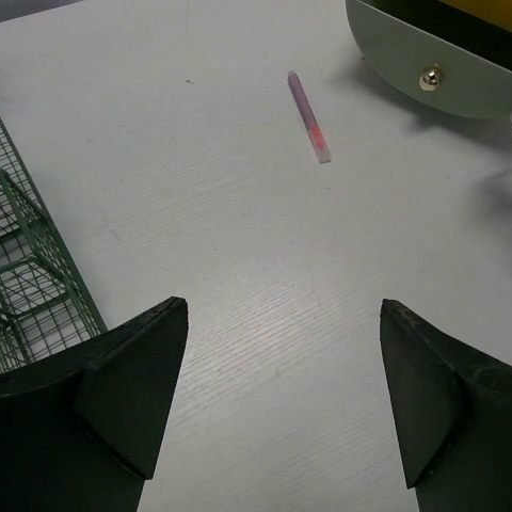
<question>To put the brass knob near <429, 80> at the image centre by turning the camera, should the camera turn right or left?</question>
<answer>Right.</answer>
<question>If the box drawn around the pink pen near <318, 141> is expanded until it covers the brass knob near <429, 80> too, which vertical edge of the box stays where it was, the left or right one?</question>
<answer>Left.</answer>
